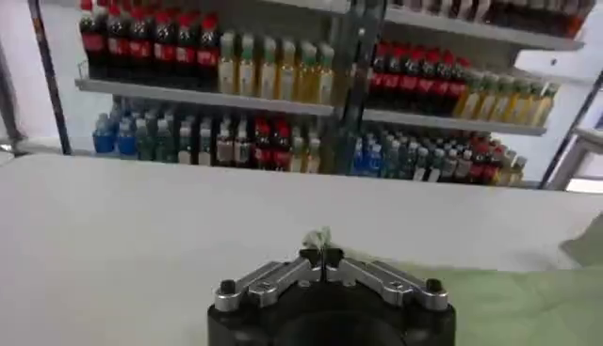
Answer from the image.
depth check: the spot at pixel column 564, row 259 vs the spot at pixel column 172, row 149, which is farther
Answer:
The spot at pixel column 172, row 149
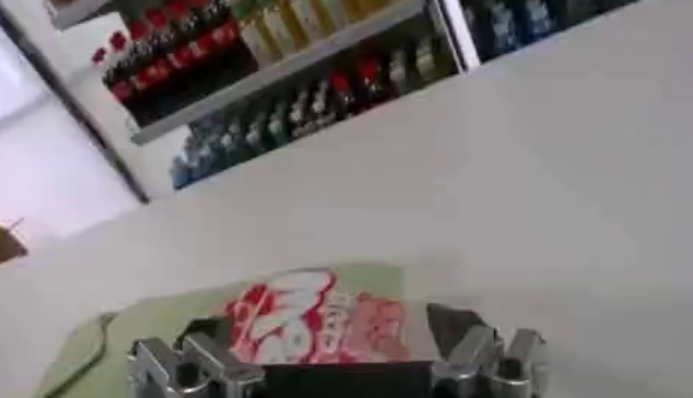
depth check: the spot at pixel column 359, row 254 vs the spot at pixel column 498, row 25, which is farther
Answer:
The spot at pixel column 498, row 25
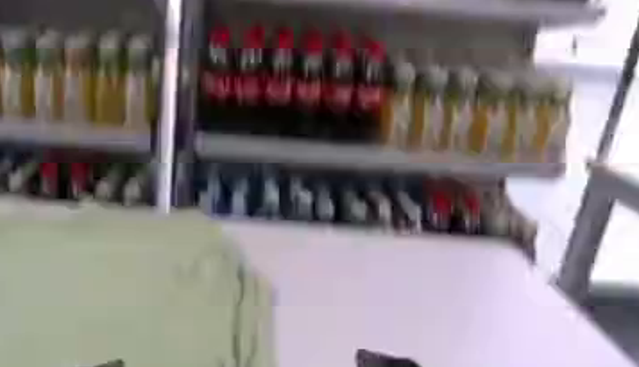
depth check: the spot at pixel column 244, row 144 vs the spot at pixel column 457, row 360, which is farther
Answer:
The spot at pixel column 244, row 144
